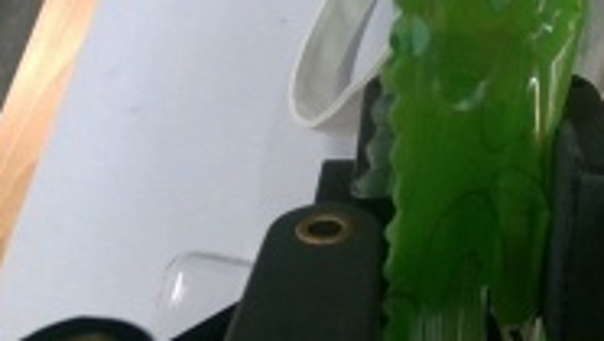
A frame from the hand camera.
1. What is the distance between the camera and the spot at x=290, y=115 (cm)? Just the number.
38.1
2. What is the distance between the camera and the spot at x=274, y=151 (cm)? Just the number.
38.1
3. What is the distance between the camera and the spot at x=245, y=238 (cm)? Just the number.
37.5
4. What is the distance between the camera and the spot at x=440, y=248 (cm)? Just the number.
9.0
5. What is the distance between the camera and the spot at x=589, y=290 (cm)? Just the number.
8.3
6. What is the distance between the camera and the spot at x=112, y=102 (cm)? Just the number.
43.1
